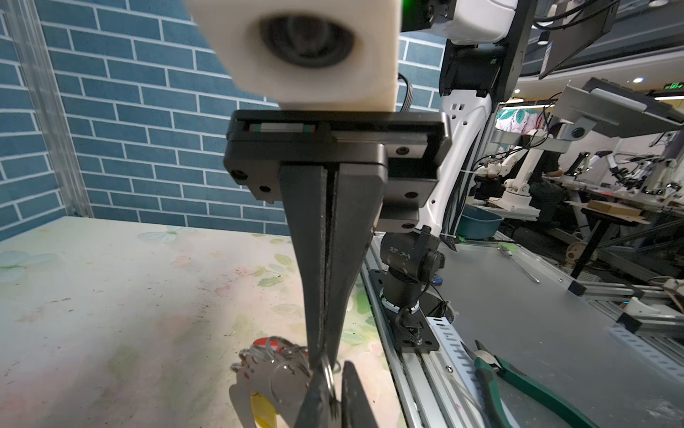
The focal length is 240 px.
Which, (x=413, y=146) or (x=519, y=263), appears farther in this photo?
(x=519, y=263)

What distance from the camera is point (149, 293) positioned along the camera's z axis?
15.65 inches

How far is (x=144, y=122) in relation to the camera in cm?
57.5

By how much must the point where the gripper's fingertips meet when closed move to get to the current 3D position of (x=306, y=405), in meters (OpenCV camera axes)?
(-0.007, -0.003, -0.023)

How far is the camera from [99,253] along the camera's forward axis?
1.554ft

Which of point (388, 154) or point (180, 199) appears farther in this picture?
point (180, 199)

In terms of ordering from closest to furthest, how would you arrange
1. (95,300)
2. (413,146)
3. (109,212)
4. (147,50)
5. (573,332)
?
(413,146)
(95,300)
(573,332)
(147,50)
(109,212)

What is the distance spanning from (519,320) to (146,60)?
3.024ft

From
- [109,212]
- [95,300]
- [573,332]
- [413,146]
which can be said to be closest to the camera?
[413,146]

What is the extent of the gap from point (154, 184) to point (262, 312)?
0.497 m

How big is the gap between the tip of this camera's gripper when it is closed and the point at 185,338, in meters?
0.321

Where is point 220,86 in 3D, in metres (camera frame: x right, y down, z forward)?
(-0.258, -0.317, 0.551)

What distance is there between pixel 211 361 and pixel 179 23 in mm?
618

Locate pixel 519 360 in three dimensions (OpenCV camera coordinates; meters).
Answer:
(0.293, 0.184, 0.374)

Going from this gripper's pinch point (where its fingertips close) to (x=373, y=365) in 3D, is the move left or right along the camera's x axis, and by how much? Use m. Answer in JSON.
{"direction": "right", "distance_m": 0.058}

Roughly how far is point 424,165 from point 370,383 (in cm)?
29.8

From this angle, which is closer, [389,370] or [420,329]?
[389,370]

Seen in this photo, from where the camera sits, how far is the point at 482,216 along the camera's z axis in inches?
33.05

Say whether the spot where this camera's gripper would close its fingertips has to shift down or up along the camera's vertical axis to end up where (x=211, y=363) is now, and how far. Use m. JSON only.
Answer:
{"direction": "down", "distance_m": 0.102}

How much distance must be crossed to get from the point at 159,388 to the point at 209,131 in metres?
0.521

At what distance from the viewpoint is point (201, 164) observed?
2.036 feet

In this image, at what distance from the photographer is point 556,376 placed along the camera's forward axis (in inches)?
14.06

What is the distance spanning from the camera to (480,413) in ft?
0.956

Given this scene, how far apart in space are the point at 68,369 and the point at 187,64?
0.558 metres

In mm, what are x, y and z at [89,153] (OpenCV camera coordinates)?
(-602, -189, 596)

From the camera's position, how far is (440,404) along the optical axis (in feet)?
0.983

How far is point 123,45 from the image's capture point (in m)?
0.513
